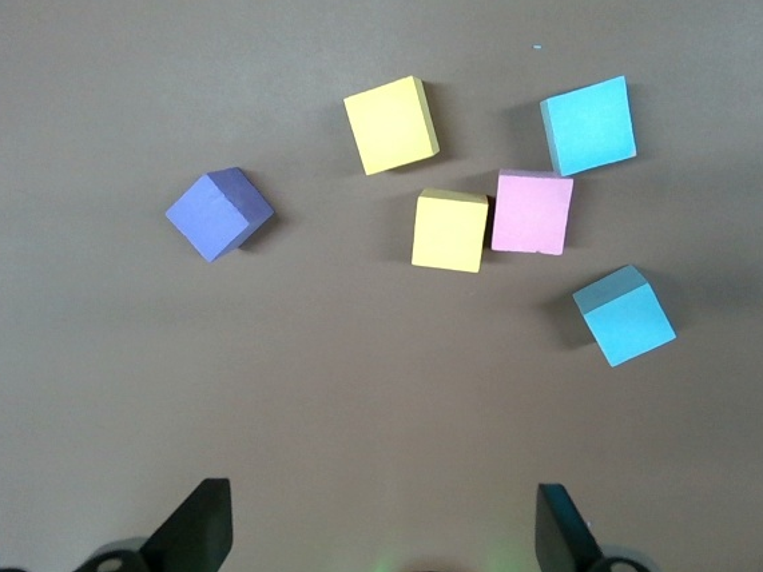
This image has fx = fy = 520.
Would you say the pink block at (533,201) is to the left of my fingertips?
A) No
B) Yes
A
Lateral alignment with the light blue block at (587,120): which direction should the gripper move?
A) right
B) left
A
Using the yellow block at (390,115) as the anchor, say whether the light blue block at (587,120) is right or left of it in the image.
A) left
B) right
B
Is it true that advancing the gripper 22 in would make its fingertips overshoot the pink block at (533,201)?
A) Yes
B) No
A
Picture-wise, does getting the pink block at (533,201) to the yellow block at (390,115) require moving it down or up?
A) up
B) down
A
